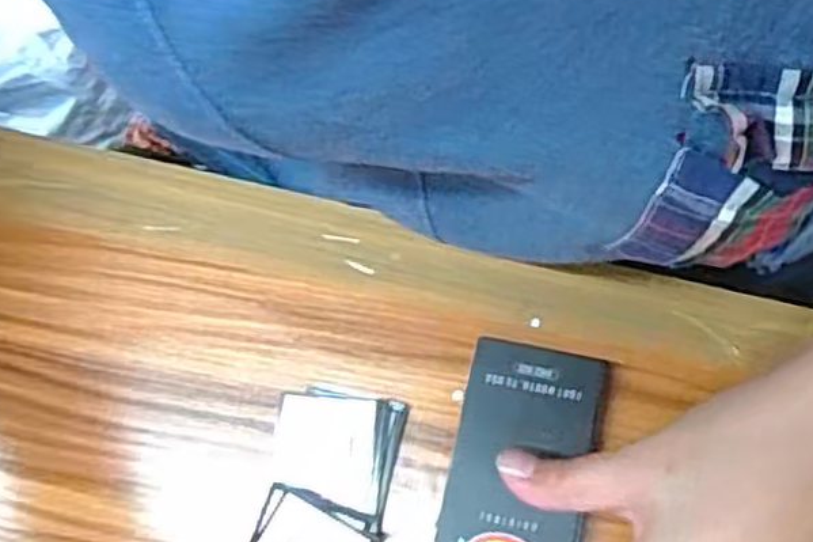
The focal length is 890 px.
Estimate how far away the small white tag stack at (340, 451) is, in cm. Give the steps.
Edge pixels: (402, 402), (371, 530)
Real size ~ 4.9 cm
Apparent size = sqrt((402 - 371)**2 + (530 - 402)**2) = 132 px
Depth = focal length * real size / apparent size = 890 * 4.9 / 132 = 33.0 cm
